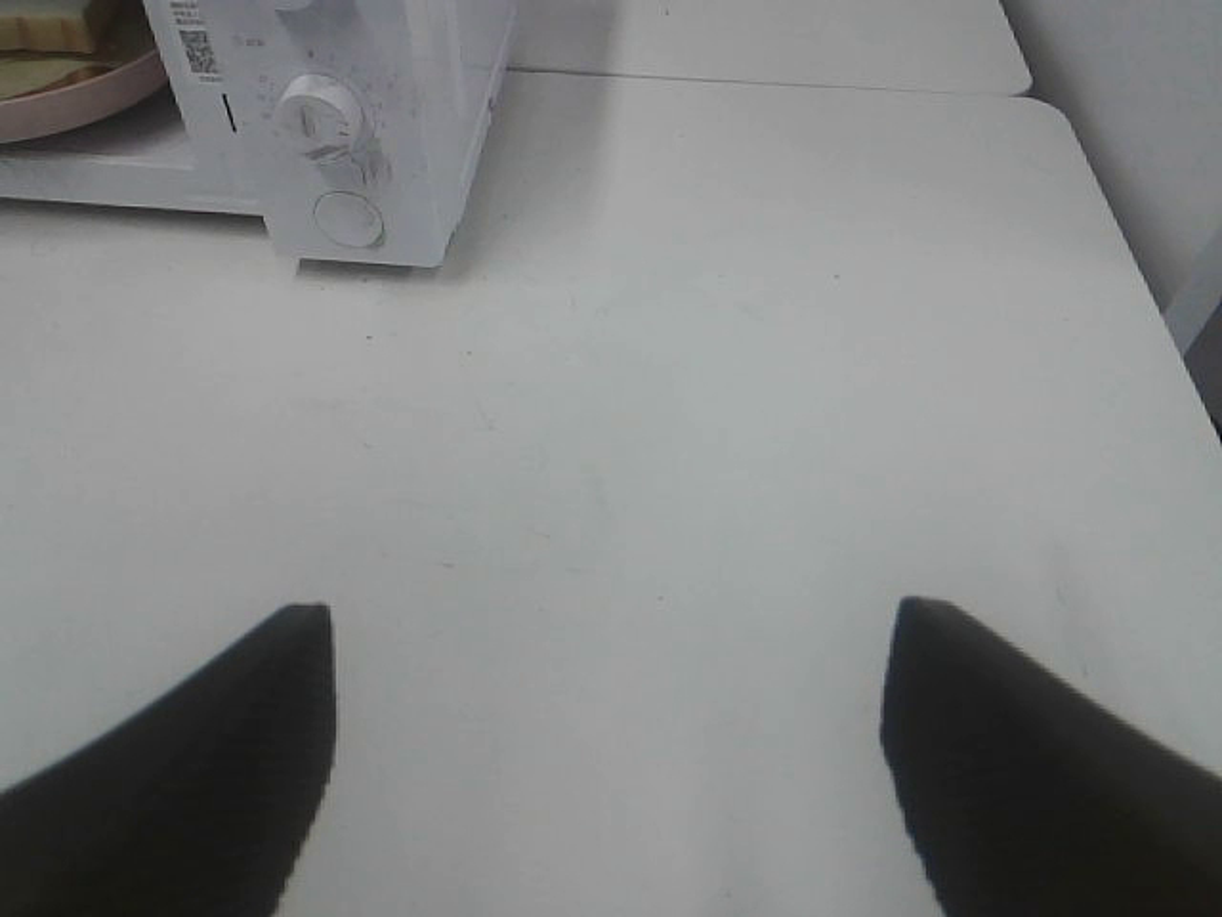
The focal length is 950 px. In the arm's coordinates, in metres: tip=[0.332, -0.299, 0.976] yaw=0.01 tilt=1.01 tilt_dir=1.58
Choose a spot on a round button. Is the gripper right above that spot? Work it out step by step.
Round button: pixel (350, 220)
Where the gripper would land: below the image
Gap right in the image ≈ -0.128 m
Gap up in the image ≈ 0.344 m
Image right, in the arm's axes = (cos(yaw), sin(yaw)) = (cos(0.01), sin(0.01)) = (1.000, 0.010)
Image up, in the arm's axes = (-sin(yaw), cos(yaw)) = (-0.010, 1.000)
Move = gap right · image right + gap up · image up = -0.128 · (1.000, 0.010) + 0.344 · (-0.010, 1.000) = (-0.131, 0.343) m
Target = tip + move = (0.332, -0.299) + (-0.131, 0.343) = (0.201, 0.044) m
Length of the move = √((-0.131)² + 0.343²) = 0.367 m
Lined up (within 0.02 m)? 0.367 ≥ 0.02, so no
